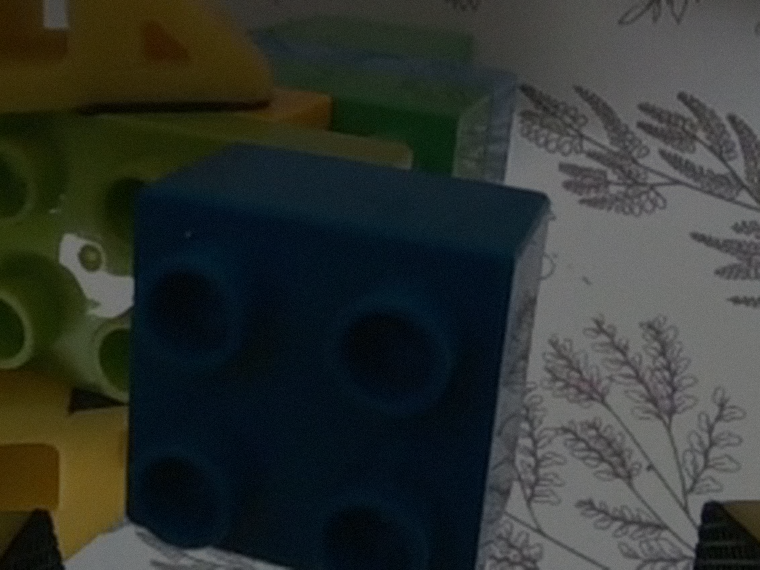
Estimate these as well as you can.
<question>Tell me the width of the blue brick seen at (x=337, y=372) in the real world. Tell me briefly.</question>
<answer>3.1 centimetres</answer>
